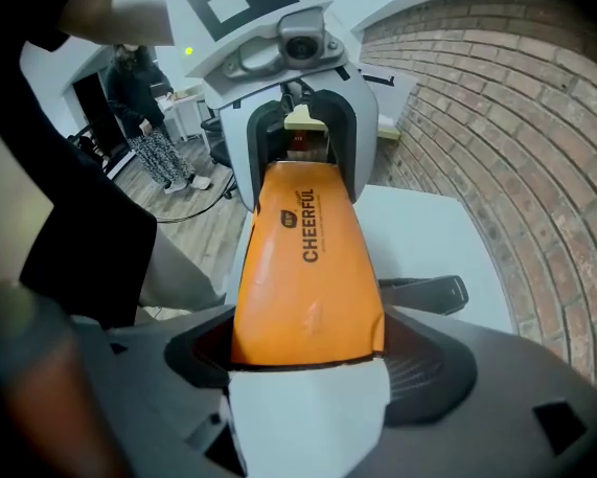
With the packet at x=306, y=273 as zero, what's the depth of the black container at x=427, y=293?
0.093 m

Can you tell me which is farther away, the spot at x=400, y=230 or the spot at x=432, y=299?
the spot at x=400, y=230

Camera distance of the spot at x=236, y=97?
0.100 m

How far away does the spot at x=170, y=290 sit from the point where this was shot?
0.391 m

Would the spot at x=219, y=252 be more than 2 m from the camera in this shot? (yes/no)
no

